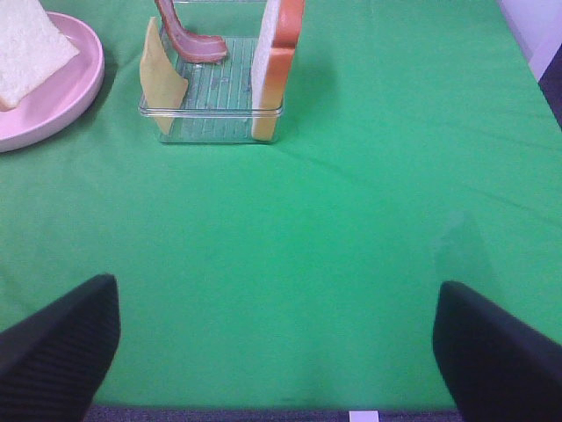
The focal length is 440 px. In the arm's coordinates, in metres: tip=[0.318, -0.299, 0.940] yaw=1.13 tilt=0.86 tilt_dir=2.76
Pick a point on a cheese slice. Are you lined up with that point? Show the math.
Cheese slice: at (164, 88)
Spot straight below the gripper: (291, 385)
Gap right in the picture: about -0.120 m
Gap up in the picture: about 0.269 m
Picture right, in the arm's axes = (cos(yaw), sin(yaw)) = (cos(1.13), sin(1.13)) = (0.427, 0.904)
Picture up, in the arm's axes = (-sin(yaw), cos(yaw)) = (-0.904, 0.427)
Move = gap right * picture right + gap up * picture up = -0.120 * (0.427, 0.904) + 0.269 * (-0.904, 0.427) = (-0.294, 0.006) m
New position = tip + move = (0.318, -0.299) + (-0.294, 0.006) = (0.024, -0.293) m
Distance to move = sqrt((-0.294)^2 + 0.006^2) = 0.294 m
Lined up (within 0.02 m)? 0.294 >= 0.02, so no
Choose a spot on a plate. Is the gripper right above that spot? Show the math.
Plate: at (63, 97)
Spot straight below the gripper: (291, 385)
Gap right in the picture: about -0.237 m
Gap up in the picture: about 0.284 m
Picture right, in the arm's axes = (cos(yaw), sin(yaw)) = (cos(1.13), sin(1.13)) = (0.427, 0.904)
Picture up, in the arm's axes = (-sin(yaw), cos(yaw)) = (-0.904, 0.427)
Move = gap right * picture right + gap up * picture up = -0.237 * (0.427, 0.904) + 0.284 * (-0.904, 0.427) = (-0.358, -0.093) m
New position = tip + move = (0.318, -0.299) + (-0.358, -0.093) = (-0.040, -0.392) m
Distance to move = sqrt((-0.358)^2 + (-0.093)^2) = 0.370 m
Lined up (within 0.02 m)? 0.370 >= 0.02, so no
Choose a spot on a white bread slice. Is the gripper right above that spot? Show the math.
White bread slice: at (36, 50)
Spot straight below the gripper: (291, 385)
Gap right in the picture: about -0.248 m
Gap up in the picture: about 0.304 m
Picture right, in the arm's axes = (cos(yaw), sin(yaw)) = (cos(1.13), sin(1.13)) = (0.427, 0.904)
Picture up, in the arm's axes = (-sin(yaw), cos(yaw)) = (-0.904, 0.427)
Move = gap right * picture right + gap up * picture up = -0.248 * (0.427, 0.904) + 0.304 * (-0.904, 0.427) = (-0.381, -0.094) m
New position = tip + move = (0.318, -0.299) + (-0.381, -0.094) = (-0.063, -0.393) m
Distance to move = sqrt((-0.381)^2 + (-0.094)^2) = 0.392 m
Lined up (within 0.02 m)? 0.392 >= 0.02, so no
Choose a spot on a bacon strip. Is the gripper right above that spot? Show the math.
Bacon strip: at (198, 48)
Spot straight below the gripper: (291, 385)
Gap right in the picture: about -0.103 m
Gap up in the picture: about 0.358 m
Picture right, in the arm's axes = (cos(yaw), sin(yaw)) = (cos(1.13), sin(1.13)) = (0.427, 0.904)
Picture up, in the arm's axes = (-sin(yaw), cos(yaw)) = (-0.904, 0.427)
Move = gap right * picture right + gap up * picture up = -0.103 * (0.427, 0.904) + 0.358 * (-0.904, 0.427) = (-0.368, 0.060) m
New position = tip + move = (0.318, -0.299) + (-0.368, 0.060) = (-0.050, -0.239) m
Distance to move = sqrt((-0.368)^2 + 0.060^2) = 0.373 m
Lined up (within 0.02 m)? 0.373 >= 0.02, so no
